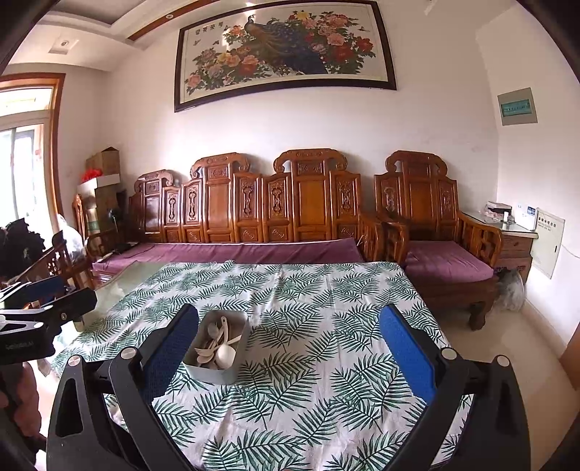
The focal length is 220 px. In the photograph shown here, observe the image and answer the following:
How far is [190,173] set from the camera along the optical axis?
1645mm

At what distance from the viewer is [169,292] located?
2.501ft

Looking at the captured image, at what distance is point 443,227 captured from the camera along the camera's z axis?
137.0cm

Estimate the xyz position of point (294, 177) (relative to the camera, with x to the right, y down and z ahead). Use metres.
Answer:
(0.039, -0.476, 1.529)

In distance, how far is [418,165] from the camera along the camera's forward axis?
136.1 cm

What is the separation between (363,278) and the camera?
2.622 ft

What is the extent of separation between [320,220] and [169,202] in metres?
1.28

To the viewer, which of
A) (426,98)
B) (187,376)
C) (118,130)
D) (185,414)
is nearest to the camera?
(185,414)

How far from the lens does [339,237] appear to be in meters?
1.53

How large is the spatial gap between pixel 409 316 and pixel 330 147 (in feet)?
4.23

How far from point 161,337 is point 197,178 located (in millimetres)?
1798

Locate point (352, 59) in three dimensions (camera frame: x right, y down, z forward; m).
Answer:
(0.478, -1.388, 1.187)

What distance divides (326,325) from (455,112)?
1904 mm

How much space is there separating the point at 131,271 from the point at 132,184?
53.00 inches

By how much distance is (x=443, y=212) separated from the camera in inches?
53.60

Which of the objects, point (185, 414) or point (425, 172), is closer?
point (185, 414)

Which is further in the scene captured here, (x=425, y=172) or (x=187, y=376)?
(x=425, y=172)

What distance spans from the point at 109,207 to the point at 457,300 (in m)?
2.79

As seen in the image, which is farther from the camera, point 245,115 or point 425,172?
point 245,115

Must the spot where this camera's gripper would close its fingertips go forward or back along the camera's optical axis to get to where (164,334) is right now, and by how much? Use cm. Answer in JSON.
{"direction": "back", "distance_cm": 4.8}

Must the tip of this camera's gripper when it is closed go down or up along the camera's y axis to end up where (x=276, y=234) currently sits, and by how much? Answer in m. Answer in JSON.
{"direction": "up", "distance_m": 0.111}

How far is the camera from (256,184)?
157.8cm

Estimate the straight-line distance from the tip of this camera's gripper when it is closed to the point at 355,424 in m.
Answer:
0.34

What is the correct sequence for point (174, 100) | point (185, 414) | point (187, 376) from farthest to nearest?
point (174, 100) > point (187, 376) > point (185, 414)

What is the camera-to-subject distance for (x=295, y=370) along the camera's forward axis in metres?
0.43

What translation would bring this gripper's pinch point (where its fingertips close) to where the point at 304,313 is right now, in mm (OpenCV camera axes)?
(46, 164, 502)

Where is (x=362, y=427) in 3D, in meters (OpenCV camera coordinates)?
(0.130, 0.321, 0.278)
